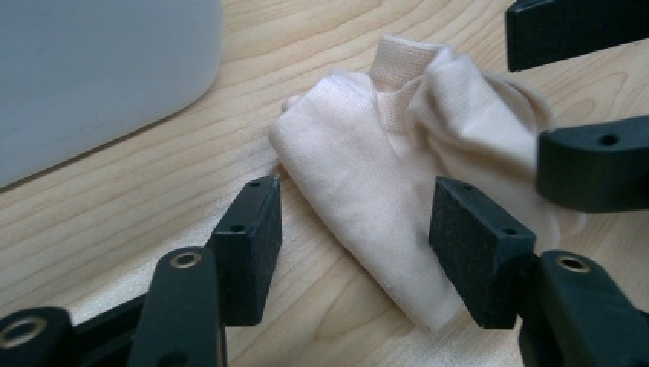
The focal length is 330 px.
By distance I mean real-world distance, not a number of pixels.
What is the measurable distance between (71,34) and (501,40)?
216 millimetres

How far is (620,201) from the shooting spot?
0.063 metres

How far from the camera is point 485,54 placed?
0.628 ft

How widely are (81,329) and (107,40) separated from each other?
7.0 centimetres

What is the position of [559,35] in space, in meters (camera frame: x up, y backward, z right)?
(0.047, -0.105, 0.075)

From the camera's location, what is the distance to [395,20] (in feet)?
0.625

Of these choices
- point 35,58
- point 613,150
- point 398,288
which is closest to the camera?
point 613,150

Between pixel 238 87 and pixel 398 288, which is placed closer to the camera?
pixel 398 288

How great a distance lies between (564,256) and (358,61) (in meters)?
0.131

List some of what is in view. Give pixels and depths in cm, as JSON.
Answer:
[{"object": "cream sock", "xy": [398, 184], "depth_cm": 10.1}]

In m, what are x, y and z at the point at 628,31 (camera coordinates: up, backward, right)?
(0.046, -0.100, 0.091)

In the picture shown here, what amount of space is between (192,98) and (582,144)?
0.120m

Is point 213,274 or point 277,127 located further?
point 277,127

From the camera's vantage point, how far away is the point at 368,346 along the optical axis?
10.1cm

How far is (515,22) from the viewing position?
4.13 inches

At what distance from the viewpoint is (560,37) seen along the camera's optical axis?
0.345ft

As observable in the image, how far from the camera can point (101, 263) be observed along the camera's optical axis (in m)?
0.097

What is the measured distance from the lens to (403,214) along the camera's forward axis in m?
0.104
